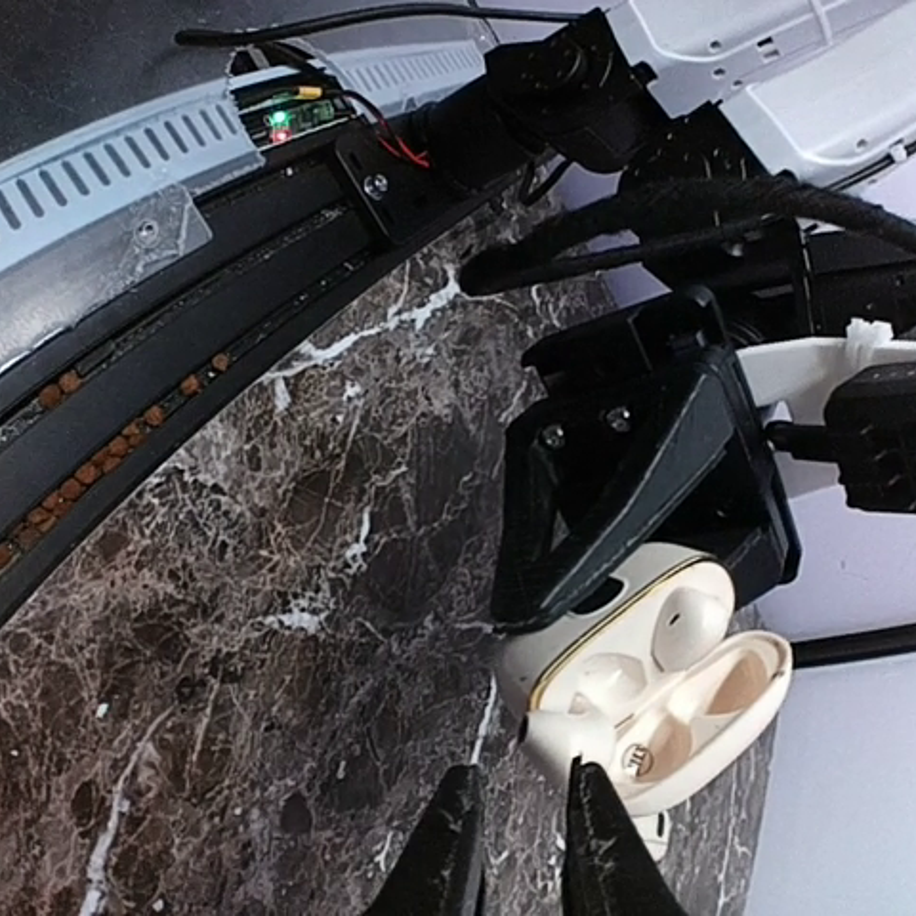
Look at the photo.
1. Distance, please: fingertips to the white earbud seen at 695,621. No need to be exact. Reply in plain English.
From the end effector fingertips to the white earbud seen at 695,621 it is 5 centimetres.
